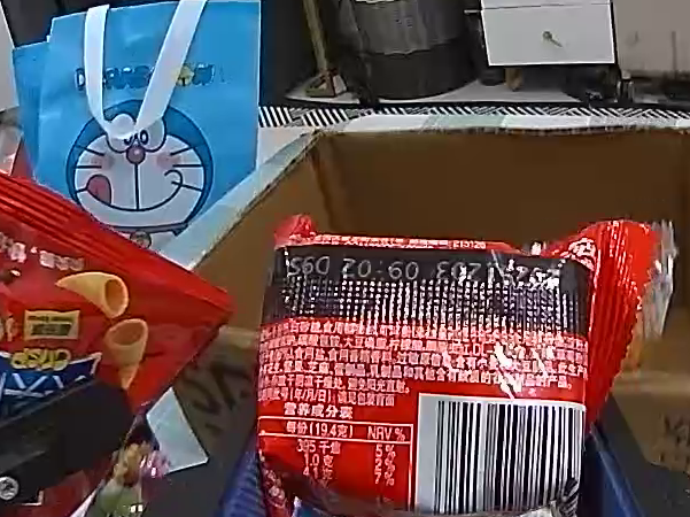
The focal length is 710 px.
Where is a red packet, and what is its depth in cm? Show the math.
Pixel: (429, 361)
Edge pixels: (257, 384), (608, 391)
Size in pixels = √((608 − 257)² + (391 − 384)²) = 351 px
Actual size ≈ 5.3 cm
Distance from the camera = focal length × actual size ÷ size in pixels = 710 × 5.3 ÷ 351 = 10.7 cm
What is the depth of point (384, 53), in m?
2.141
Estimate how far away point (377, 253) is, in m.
0.106
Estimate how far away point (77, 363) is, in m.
0.168
